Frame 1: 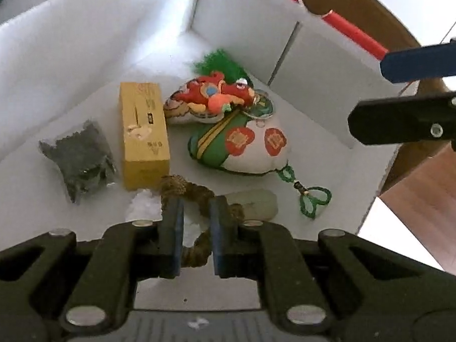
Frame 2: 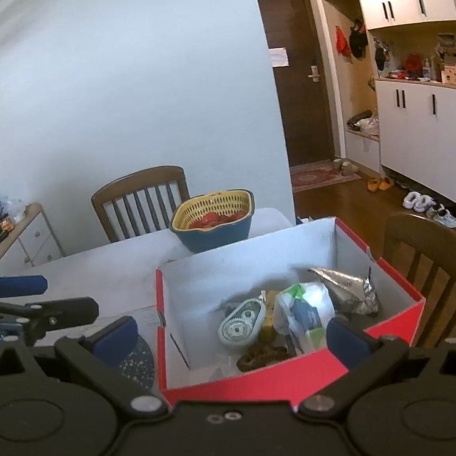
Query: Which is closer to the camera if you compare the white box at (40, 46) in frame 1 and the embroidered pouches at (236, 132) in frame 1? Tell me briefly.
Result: I'd say the white box.
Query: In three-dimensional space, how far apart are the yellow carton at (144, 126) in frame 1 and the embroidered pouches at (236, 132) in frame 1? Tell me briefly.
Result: It's about 66 mm.
